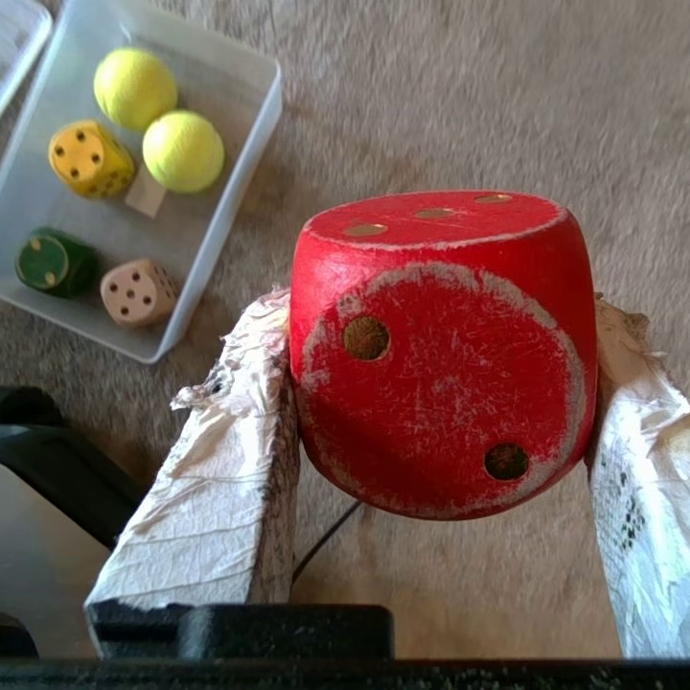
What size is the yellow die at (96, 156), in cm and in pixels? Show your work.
True size ≈ 5.8 cm
Opposite edges: (67, 187), (114, 138)
Apparent size = √((114 − 67)² + (187 − 138)²) = 68 px
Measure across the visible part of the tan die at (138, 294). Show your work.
True size ≈ 5.7 cm
Opposite edges: (132, 260), (145, 325)
Apparent size = √((145 − 132)² + (325 − 260)²) = 66 px
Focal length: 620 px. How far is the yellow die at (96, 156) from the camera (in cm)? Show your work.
Distance from the camera = focal length × true size ÷ apparent size = 620 × 5.8 ÷ 68 = 52.9 cm
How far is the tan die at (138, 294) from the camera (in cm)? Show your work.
Distance from the camera = focal length × true size ÷ apparent size = 620 × 5.7 ÷ 66 = 53.5 cm
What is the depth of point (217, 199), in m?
0.580
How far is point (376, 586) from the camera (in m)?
0.621
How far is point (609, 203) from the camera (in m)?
0.580
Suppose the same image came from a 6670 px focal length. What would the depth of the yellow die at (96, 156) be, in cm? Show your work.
Distance from the camera = focal length × true size ÷ apparent size = 6670 × 5.8 ÷ 68 = 568.9 cm
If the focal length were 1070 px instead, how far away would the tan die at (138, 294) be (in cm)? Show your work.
Distance from the camera = focal length × true size ÷ apparent size = 1070 × 5.7 ÷ 66 = 92.4 cm
